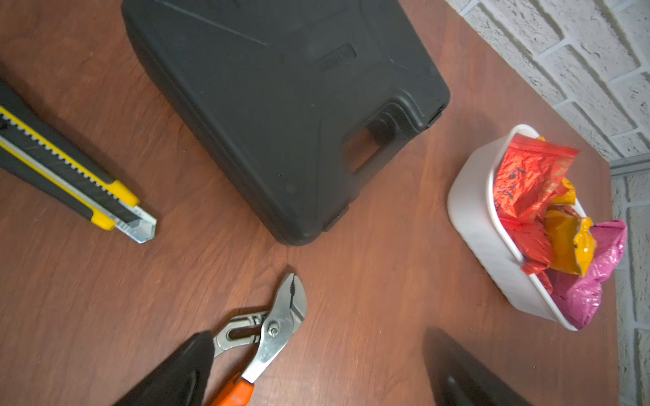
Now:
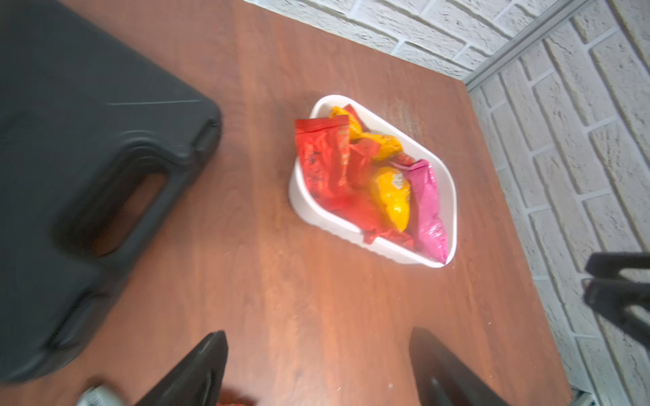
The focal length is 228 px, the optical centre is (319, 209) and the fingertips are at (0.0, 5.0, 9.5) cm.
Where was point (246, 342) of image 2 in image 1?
[384, 303]
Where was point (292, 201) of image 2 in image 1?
[450, 203]
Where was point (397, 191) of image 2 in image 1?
[589, 238]
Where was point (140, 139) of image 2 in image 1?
[400, 98]
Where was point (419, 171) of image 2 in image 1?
[609, 230]
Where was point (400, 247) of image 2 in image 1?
[546, 291]
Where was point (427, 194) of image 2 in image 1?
[608, 255]
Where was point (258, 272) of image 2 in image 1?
[407, 249]
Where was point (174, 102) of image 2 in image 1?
[427, 78]
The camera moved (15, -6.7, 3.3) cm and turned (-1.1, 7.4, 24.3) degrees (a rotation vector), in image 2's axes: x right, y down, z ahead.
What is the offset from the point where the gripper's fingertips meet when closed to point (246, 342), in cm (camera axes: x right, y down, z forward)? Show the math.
Same point in image 1: (384, 303)
Lens distortion: small
Without the rotation = (384, 303) rotated by (1.1, -7.4, -24.3) degrees = (384, 267)
Disparity in x = 384 - 246 = 138 px
Pixels from centre = 384 - 319 = 65 px
Depth = (focal length * move right - pixels from centre * move ahead) / disparity = (228 * 15 - 65 * 3.3) / 138 = (3420 - 214.5) / 138 = 3205.5 / 138 = 23.2 cm
Right of the camera: about -7.5 cm
Down from the camera: about 12.7 cm
Offset = (right, down, depth) - fingertips = (-7.5, 12.7, 23.2) - (0.0, 5.0, 9.5) = (-7.5, 7.7, 13.7) cm
Is that point where the fingertips would close? no
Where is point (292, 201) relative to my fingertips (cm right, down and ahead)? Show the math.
Same point in image 1: (450, 203)
Lens distortion: small
Without the rotation = (450, 203) rotated by (1.1, -7.4, -24.3) degrees = (401, 155)
Disparity in x = 401 - 292 = 109 px
Pixels from centre = 401 - 319 = 82 px
Depth = (focal length * move right - pixels from centre * move ahead) / disparity = (228 * 15 - 82 * 3.3) / 109 = (3420 - 270.6) / 109 = 3149.4 / 109 = 28.9 cm
Right of the camera = (x - centre x) * depth / focal length = (292 - 319) * 28.9 / 228 = -3.4 cm
Down from the camera = (y - centre y) * depth / focal length = (201 - 209) * 28.9 / 228 = -1.0 cm
Offset = (right, down, depth) - fingertips = (-3.4, -1.0, 28.9) - (0.0, 5.0, 9.5) = (-3.4, -6.0, 19.4) cm
Is that point where the fingertips would close? no
